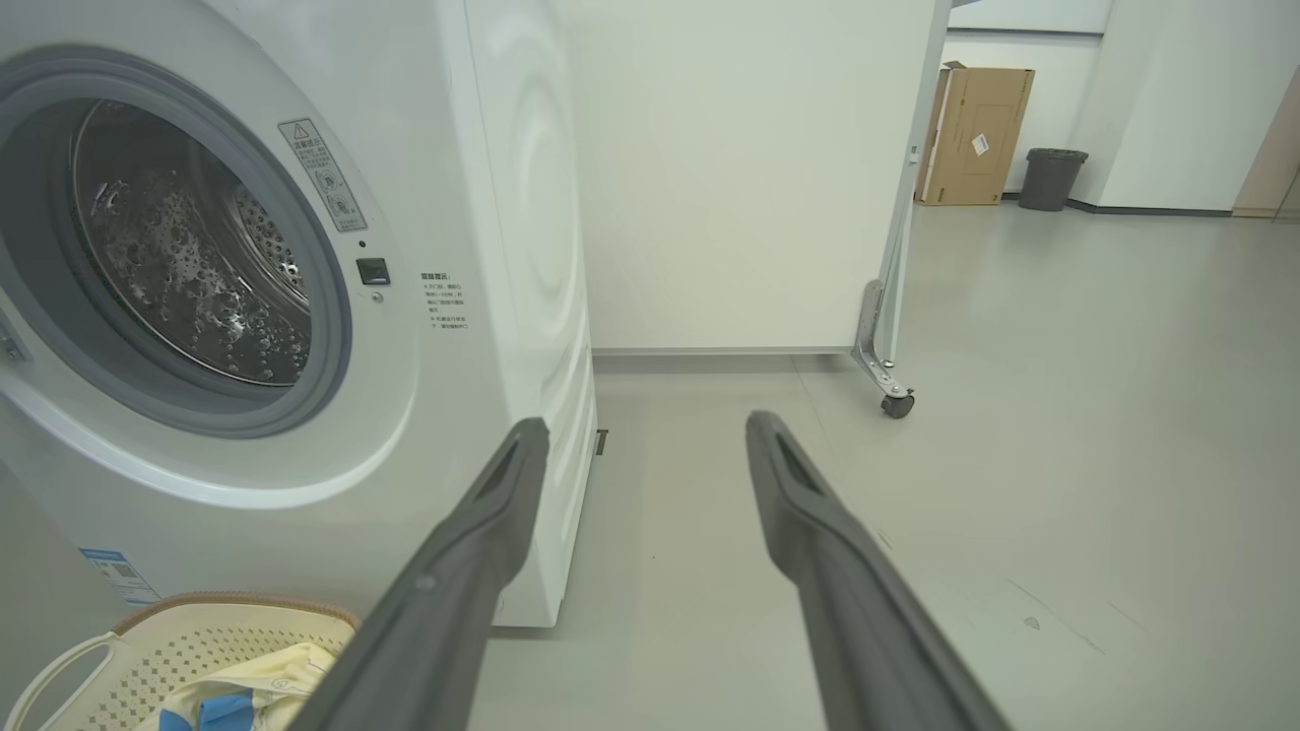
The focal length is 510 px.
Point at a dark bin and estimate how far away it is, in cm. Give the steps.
Pixel: (1050, 177)
Edge pixels: (1024, 174), (1072, 183)
Size in the image = √((1072 - 1024)² + (183 - 174)²) = 49 px
Real size ≈ 25.5 cm
Depth = focal length × real size / size in the image = 510 × 25.5 / 49 = 265.4 cm
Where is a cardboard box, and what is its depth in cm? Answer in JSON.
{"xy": [974, 131], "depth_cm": 241.1}
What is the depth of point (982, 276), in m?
1.678
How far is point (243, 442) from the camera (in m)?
0.486
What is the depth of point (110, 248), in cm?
45.6
